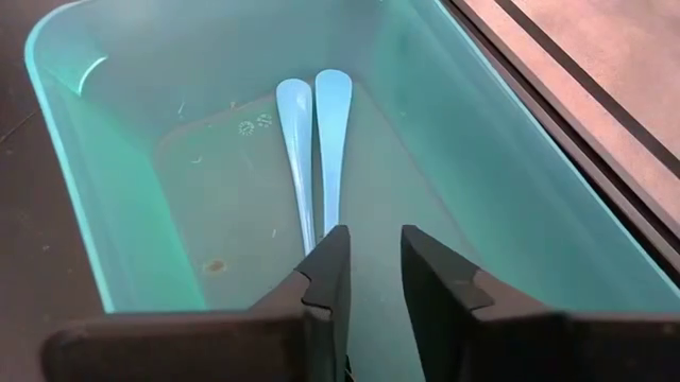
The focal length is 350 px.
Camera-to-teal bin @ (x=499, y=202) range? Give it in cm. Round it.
15 cm.

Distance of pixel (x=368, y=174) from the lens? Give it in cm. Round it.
17 cm.

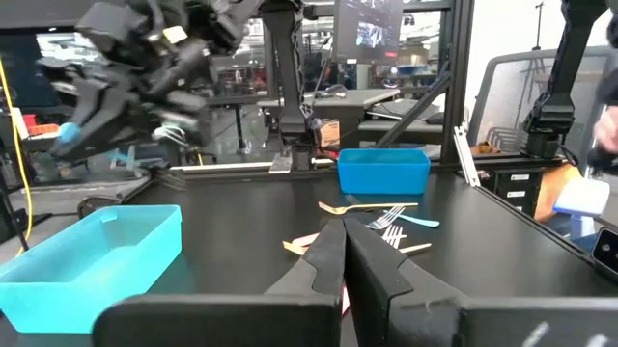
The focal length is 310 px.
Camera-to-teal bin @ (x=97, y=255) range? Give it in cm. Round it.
43 cm.

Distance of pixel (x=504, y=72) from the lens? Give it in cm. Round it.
119 cm.

